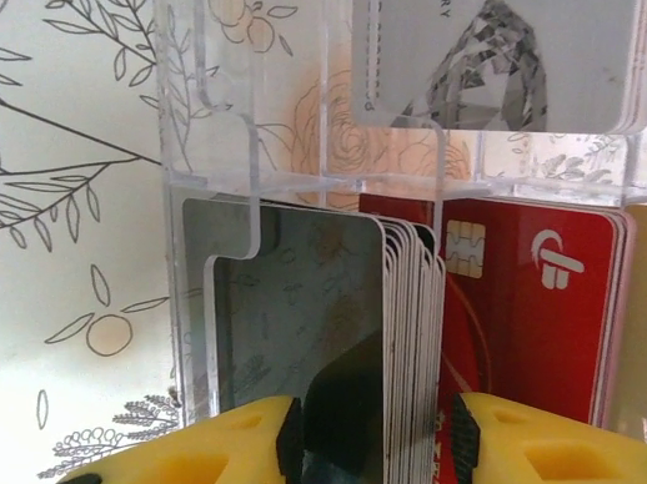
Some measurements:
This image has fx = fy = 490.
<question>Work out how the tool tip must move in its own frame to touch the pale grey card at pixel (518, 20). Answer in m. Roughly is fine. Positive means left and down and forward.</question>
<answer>[-0.02, -0.07, 0.02]</answer>
